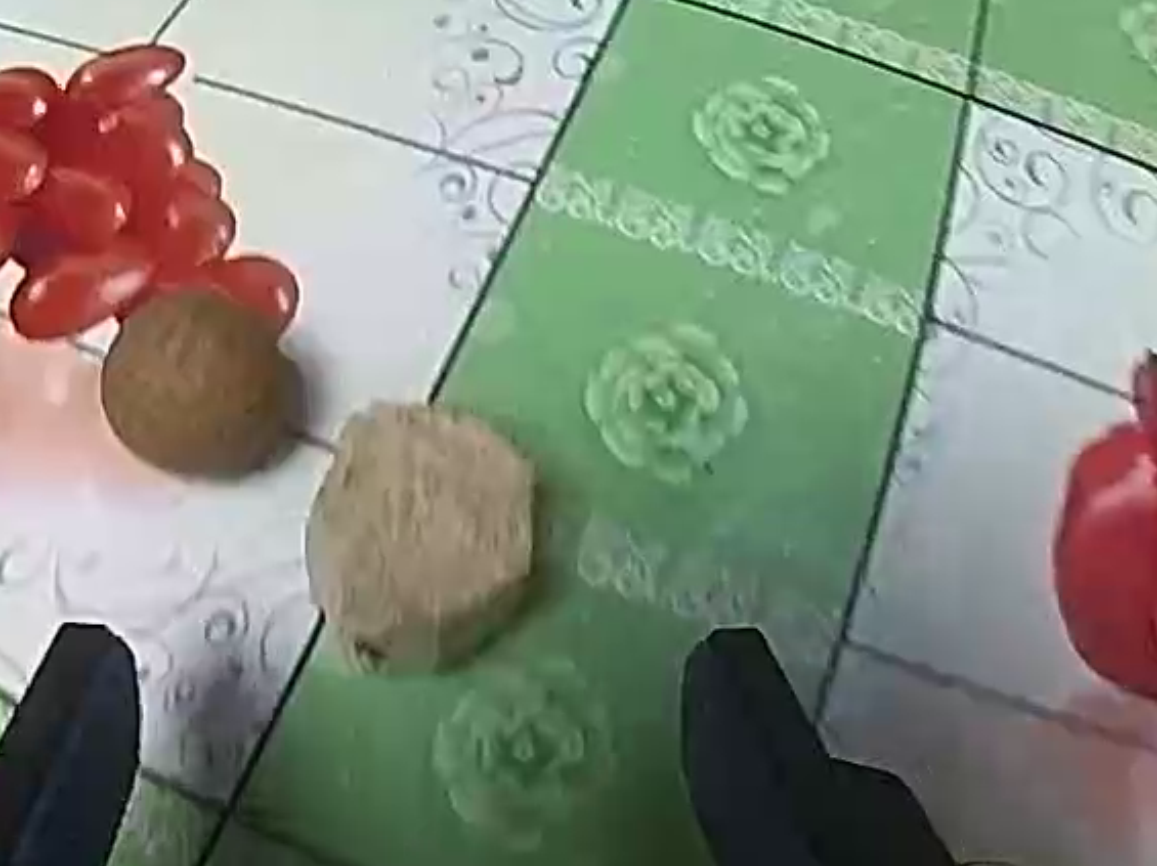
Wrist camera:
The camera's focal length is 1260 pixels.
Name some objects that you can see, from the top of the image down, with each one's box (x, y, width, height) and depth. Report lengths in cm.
1. brown round fruit: [100, 289, 199, 190]; 14.4 cm
2. beige polygonal block: [307, 403, 230, 269]; 13.1 cm

